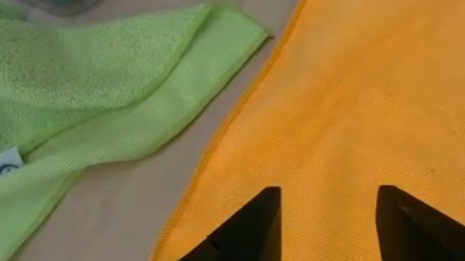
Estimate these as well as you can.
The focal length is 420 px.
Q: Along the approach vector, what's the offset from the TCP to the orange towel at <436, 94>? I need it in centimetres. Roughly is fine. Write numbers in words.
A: Sixteen centimetres.
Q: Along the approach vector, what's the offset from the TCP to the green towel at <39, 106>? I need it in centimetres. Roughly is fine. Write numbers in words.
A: Fifteen centimetres.
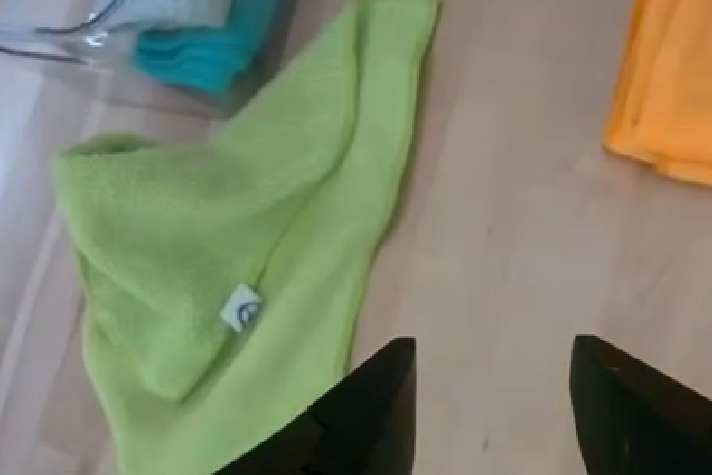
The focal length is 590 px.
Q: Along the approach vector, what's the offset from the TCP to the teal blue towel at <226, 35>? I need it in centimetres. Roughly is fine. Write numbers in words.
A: Twenty-two centimetres.
